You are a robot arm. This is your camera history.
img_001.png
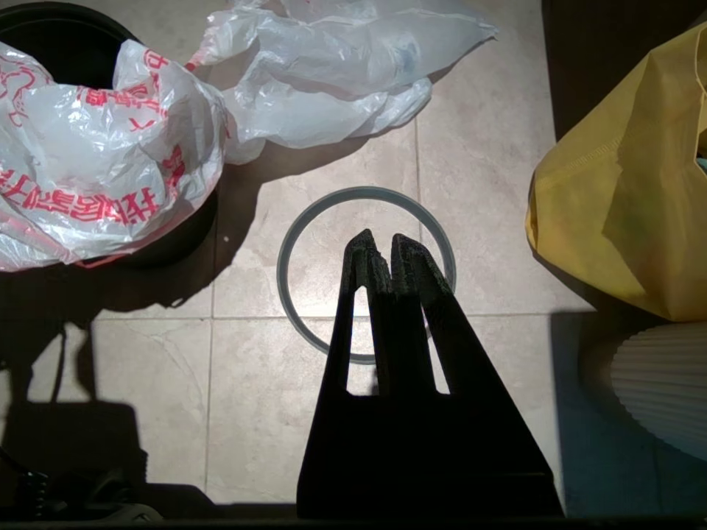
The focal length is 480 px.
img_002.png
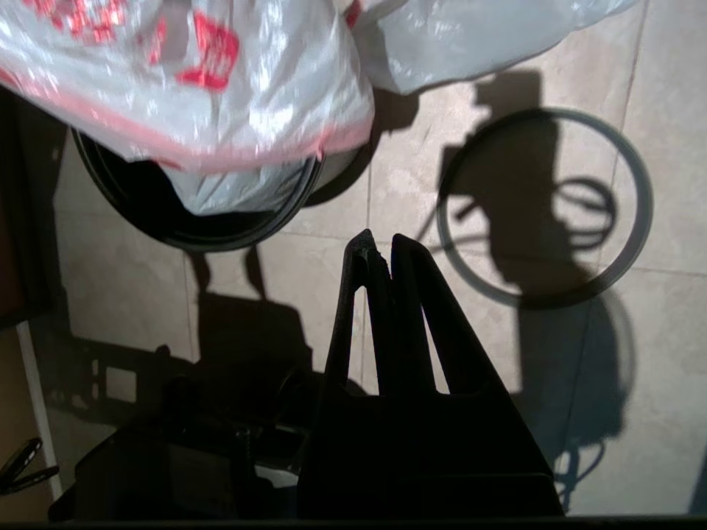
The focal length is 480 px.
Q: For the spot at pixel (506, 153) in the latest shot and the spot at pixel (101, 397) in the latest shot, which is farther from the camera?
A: spot at pixel (101, 397) in the latest shot
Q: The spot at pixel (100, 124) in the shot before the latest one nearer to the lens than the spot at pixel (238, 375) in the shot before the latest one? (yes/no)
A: yes
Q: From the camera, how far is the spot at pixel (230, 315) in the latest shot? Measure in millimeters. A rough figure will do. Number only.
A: 753
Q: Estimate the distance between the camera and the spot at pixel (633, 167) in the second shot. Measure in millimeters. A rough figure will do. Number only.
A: 515
